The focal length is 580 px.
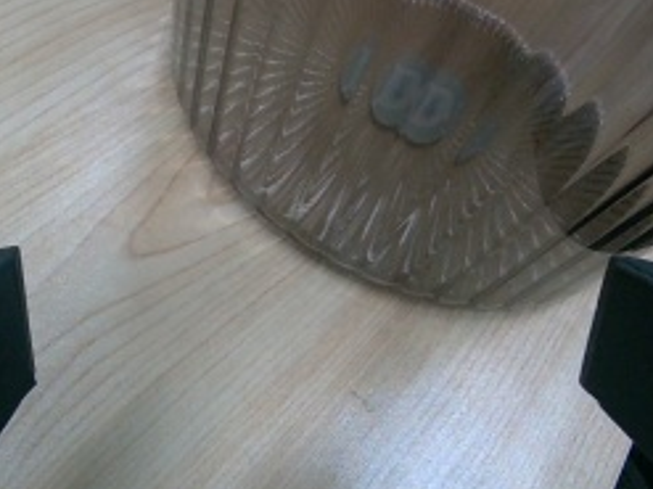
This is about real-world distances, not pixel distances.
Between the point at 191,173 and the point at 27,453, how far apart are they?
8.5cm

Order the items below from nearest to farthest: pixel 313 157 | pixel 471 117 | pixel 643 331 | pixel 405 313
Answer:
pixel 643 331 < pixel 471 117 < pixel 313 157 < pixel 405 313

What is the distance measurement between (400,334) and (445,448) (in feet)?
0.10

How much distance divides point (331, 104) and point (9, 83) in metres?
0.10

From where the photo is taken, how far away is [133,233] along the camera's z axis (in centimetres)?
14.5

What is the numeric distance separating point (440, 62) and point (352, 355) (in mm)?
73

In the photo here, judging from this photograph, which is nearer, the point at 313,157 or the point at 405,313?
the point at 313,157

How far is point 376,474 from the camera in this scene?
133mm

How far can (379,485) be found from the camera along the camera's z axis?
132 millimetres

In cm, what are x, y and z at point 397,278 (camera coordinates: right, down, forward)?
(1.8, 0.9, 15.7)

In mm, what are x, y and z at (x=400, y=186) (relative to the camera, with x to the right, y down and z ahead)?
(16, -13, 134)

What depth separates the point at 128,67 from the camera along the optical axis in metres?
0.18

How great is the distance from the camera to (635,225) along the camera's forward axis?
0.432 ft

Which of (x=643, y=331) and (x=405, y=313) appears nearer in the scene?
(x=643, y=331)

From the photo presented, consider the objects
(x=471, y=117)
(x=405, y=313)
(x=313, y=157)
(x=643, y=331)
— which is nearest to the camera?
(x=643, y=331)

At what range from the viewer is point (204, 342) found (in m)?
0.14

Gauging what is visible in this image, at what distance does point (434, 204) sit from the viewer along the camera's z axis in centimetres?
13.6

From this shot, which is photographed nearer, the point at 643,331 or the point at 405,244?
the point at 643,331

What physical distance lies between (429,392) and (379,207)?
4.9 cm

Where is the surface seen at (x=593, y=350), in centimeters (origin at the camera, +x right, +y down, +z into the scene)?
(4.2, 1.7, 9.6)

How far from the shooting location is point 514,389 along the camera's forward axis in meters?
0.16

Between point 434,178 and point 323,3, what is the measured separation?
0.04 m

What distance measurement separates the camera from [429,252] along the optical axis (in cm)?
14.8
